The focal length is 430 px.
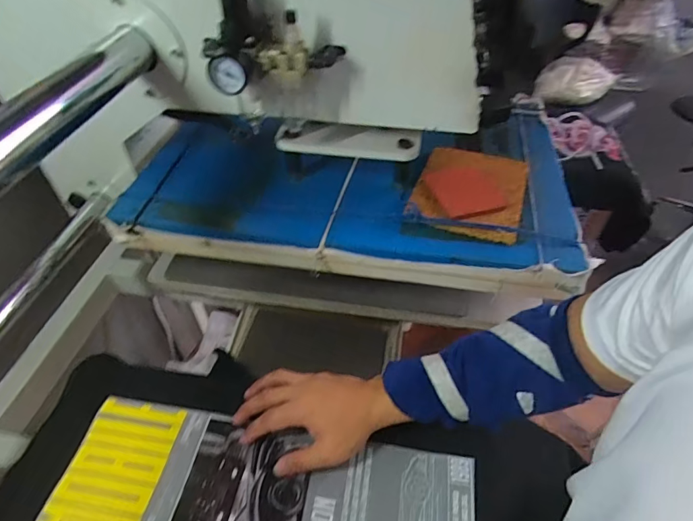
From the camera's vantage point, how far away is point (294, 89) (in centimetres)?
47.0

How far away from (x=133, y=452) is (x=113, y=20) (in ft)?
1.589

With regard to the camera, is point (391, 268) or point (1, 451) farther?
point (1, 451)

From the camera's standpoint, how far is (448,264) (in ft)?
1.699

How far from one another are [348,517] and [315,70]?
47.2 cm

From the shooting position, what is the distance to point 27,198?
0.812 metres

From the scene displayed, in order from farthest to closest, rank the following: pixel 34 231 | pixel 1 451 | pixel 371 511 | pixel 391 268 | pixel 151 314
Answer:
pixel 151 314 → pixel 34 231 → pixel 1 451 → pixel 391 268 → pixel 371 511

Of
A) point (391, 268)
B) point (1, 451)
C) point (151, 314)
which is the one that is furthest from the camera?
point (151, 314)

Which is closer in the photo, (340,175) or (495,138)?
(340,175)

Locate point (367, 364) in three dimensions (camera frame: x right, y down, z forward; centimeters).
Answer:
(4.6, 22.4, 92.7)

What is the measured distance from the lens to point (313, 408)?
0.451m

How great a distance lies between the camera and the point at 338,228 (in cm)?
53.9

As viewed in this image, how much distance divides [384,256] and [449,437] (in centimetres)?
21.6

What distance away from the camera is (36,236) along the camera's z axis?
32.86 inches

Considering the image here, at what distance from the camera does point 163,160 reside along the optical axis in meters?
0.647

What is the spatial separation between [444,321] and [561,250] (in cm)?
19.0

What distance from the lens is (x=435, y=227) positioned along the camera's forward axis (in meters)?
0.541

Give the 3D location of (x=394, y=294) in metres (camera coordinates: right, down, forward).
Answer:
(0.069, 0.049, 0.622)

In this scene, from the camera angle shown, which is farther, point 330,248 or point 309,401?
point 330,248

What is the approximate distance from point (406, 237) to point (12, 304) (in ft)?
1.739

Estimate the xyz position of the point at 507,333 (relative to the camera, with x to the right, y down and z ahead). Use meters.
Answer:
(0.154, 0.070, 0.414)

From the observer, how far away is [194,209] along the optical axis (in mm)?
573

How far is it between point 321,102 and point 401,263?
216mm
